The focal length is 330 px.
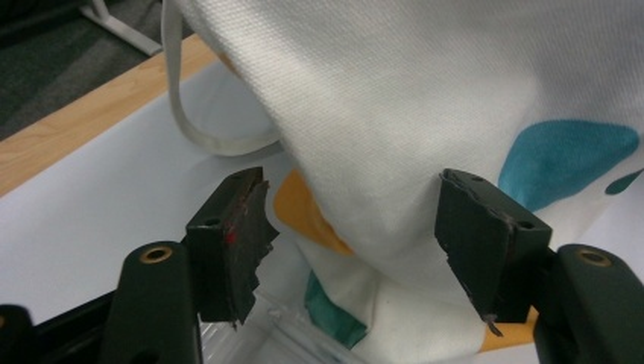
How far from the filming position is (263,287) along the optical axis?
0.709 feet

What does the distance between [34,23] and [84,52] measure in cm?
30.9

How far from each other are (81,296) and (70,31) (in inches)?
64.92

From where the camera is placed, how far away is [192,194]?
253 millimetres

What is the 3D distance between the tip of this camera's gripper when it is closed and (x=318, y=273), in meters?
0.11

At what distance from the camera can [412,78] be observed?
9.6 centimetres

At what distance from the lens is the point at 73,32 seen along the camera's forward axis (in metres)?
1.38

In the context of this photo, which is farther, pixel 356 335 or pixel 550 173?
pixel 356 335

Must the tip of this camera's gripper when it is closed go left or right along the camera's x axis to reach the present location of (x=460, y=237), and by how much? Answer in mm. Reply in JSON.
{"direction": "right", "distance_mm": 29}

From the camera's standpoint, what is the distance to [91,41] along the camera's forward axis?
135.3cm

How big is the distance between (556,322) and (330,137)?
66 millimetres

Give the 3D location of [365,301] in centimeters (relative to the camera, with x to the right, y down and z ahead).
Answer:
(2.4, 6.7, 18.5)

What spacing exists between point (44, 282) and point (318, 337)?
17.5 cm

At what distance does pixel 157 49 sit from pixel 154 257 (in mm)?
1496

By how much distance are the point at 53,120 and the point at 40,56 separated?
134.0 cm

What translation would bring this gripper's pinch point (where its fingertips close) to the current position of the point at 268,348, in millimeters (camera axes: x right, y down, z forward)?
(-42, 91, 82)

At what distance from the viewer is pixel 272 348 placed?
19.6 centimetres

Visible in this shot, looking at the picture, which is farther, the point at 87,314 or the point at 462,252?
the point at 462,252

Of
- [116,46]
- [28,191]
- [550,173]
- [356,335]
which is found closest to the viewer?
[550,173]

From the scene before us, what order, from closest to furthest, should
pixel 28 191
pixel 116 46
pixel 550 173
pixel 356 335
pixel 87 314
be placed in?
pixel 87 314
pixel 550 173
pixel 356 335
pixel 28 191
pixel 116 46

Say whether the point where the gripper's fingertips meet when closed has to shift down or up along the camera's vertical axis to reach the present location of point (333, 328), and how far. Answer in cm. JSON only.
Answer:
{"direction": "down", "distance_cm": 7.7}

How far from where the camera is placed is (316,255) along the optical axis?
0.689 feet

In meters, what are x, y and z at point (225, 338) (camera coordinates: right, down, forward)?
(-0.058, 0.094, 0.196)

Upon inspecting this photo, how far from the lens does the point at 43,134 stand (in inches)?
11.79

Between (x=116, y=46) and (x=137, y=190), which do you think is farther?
(x=116, y=46)

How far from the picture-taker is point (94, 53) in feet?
4.29

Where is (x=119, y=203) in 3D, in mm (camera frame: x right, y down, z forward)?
(-150, 16, 243)
